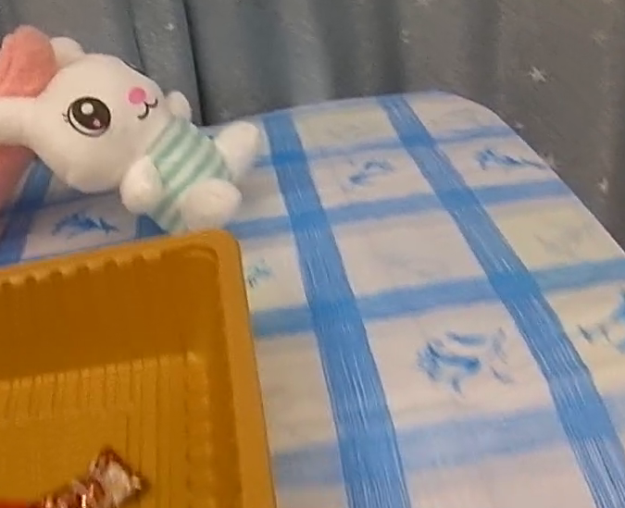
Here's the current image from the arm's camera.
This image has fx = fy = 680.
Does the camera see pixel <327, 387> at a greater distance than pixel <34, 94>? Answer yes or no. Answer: No
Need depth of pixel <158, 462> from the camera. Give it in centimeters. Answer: 32.4 centimeters
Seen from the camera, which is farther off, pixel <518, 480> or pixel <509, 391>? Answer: Pixel <509, 391>
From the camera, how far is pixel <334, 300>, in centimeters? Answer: 42.3 centimeters
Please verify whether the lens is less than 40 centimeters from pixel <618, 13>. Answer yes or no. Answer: No
